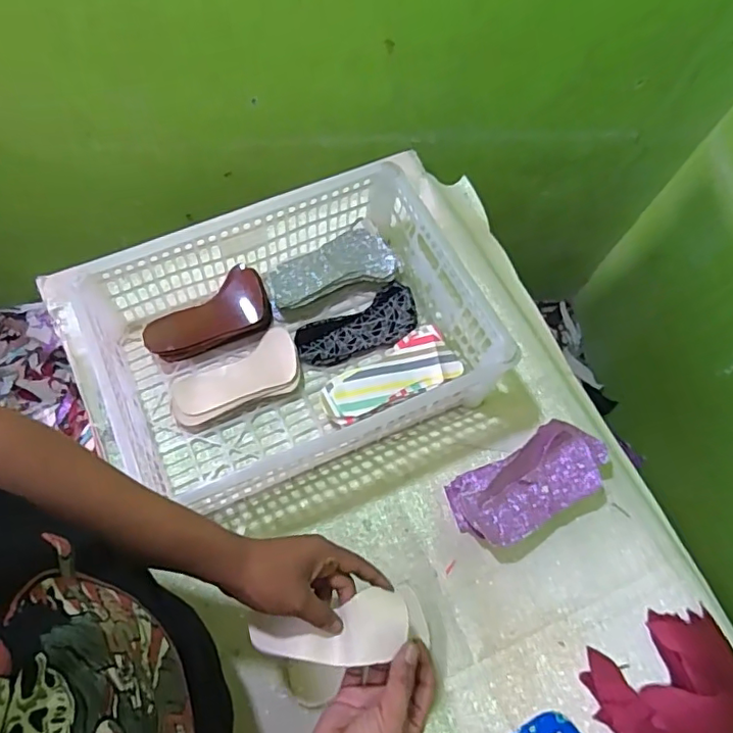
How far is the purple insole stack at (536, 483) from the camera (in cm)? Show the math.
Endpoints: (459, 529), (603, 442)
True size ≈ 20.1 cm
Apparent size = √((603 - 459)² + (529 - 442)²) = 168 px
Focal length ≈ 580 px
Distance from the camera = focal length · true size / apparent size = 580 · 20.1 / 168 = 69.4 cm
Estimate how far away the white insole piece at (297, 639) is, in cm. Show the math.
Endpoints: (252, 644), (408, 610)
True size ≈ 14.7 cm
Apparent size = √((408 - 252)² + (644 - 610)²) = 160 px
Distance from the camera = focal length · true size / apparent size = 580 · 14.7 / 160 = 53.3 cm
